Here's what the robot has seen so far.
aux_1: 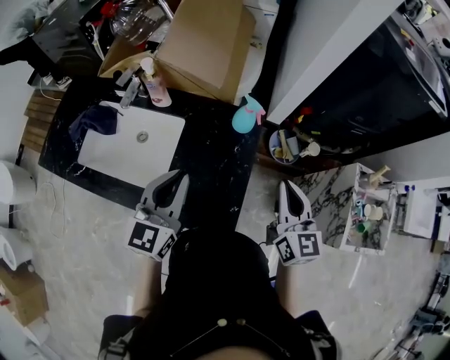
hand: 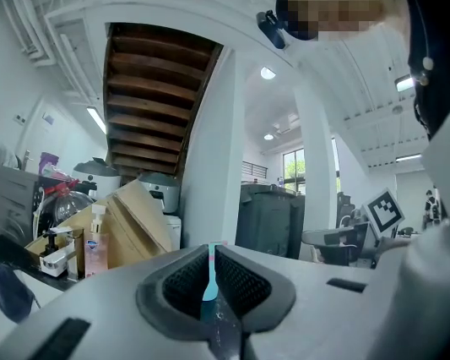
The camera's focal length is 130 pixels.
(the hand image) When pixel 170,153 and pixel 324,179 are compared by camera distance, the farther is pixel 170,153.
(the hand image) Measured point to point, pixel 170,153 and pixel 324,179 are 215 centimetres apart.
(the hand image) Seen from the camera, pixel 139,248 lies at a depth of 30 centimetres.
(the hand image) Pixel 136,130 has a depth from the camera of 159 centimetres.
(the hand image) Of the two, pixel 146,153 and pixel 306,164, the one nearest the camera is pixel 306,164.
